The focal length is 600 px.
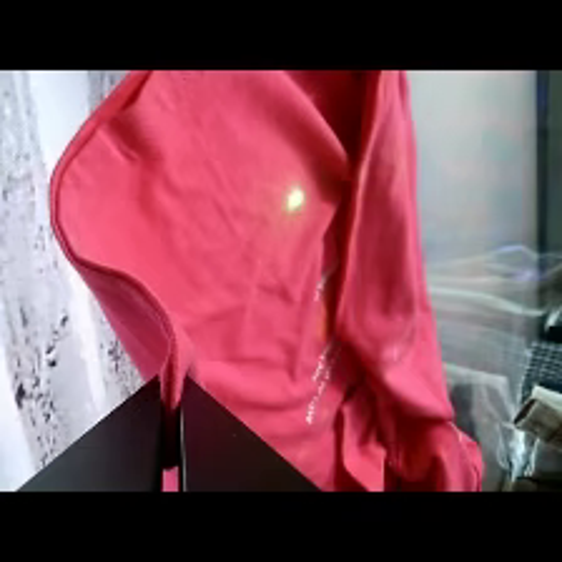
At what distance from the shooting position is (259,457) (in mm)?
111

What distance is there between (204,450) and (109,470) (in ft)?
0.061

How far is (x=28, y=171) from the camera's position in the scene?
8.50 inches

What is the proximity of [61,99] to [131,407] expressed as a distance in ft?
0.448

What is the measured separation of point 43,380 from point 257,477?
0.159 meters

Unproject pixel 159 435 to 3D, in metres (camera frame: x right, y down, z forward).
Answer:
(-0.021, 0.030, 0.126)

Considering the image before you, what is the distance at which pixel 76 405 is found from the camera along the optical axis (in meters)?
0.251

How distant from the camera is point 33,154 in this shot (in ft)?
0.709

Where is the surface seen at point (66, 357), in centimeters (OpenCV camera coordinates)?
(-7.8, 2.7, 24.3)

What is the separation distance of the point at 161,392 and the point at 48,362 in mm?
111

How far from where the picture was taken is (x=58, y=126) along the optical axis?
22.1cm

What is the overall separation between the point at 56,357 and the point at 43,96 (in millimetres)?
99

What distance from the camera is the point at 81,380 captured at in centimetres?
25.0

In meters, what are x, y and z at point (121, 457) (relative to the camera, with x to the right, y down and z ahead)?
(-0.025, 0.031, 0.110)

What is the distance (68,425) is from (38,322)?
0.158 ft

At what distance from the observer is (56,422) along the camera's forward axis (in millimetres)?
246

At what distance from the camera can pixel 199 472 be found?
0.353 ft

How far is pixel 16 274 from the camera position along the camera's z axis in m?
0.220
